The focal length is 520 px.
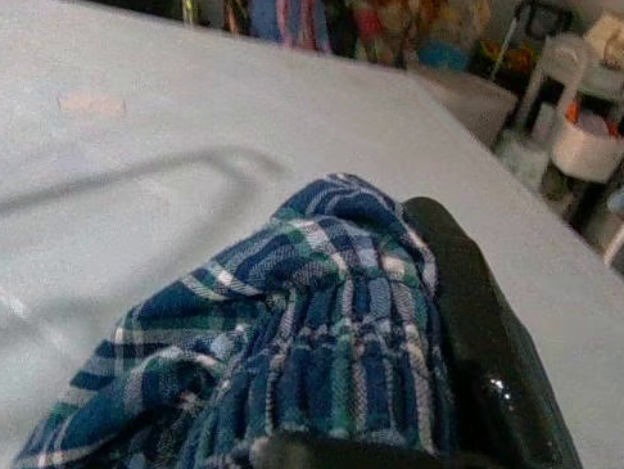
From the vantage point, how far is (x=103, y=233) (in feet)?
0.91

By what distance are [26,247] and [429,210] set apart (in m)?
0.22

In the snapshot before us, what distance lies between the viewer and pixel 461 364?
6.5 centimetres

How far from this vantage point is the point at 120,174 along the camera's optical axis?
335 mm

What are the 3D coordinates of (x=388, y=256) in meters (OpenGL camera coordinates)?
(0.011, -0.003, -0.078)

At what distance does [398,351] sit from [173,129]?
38.3cm

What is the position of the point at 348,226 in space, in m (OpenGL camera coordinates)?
(0.006, 0.001, -0.083)

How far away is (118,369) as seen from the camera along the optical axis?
0.09m

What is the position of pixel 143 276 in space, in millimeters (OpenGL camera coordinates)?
(-81, -20, -254)

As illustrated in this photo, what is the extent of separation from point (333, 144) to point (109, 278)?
269mm

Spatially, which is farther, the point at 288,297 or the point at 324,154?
the point at 324,154

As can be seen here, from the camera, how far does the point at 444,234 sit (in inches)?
3.45

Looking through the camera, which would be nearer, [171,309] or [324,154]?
[171,309]

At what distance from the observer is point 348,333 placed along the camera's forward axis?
0.220ft

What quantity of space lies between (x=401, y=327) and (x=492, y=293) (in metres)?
0.02

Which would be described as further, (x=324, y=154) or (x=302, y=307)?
(x=324, y=154)

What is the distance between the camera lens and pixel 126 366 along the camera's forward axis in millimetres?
89

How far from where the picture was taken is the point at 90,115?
40.3 cm

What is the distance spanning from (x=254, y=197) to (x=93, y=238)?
0.11 meters

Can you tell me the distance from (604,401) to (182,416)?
24.7 cm

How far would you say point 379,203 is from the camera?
3.38 inches

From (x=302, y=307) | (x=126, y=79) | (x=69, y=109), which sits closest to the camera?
(x=302, y=307)

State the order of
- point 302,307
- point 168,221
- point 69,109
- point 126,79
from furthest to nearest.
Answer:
point 126,79 → point 69,109 → point 168,221 → point 302,307
